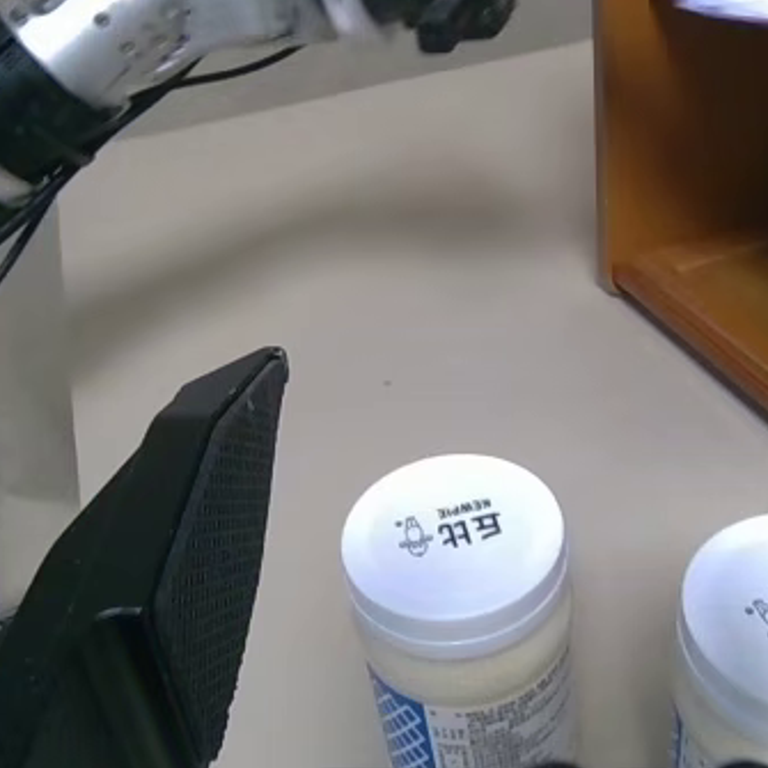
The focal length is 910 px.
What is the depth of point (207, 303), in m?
0.438
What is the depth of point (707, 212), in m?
0.397
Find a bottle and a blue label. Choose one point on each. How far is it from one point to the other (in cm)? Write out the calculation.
Bottle: at (455, 539), depth ≈ 19.2 cm
Blue label: at (404, 718), depth ≈ 19.9 cm
Difference in the image plane ≈ 4.3 cm
Depth difference = 19.9 - 19.2 = 0.7 cm
Total distance = sqrt(difference in the image plane^2 + depth difference^2) = sqrt(4.3^2 + 0.7^2) = 4.4 cm
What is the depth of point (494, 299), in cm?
42.0
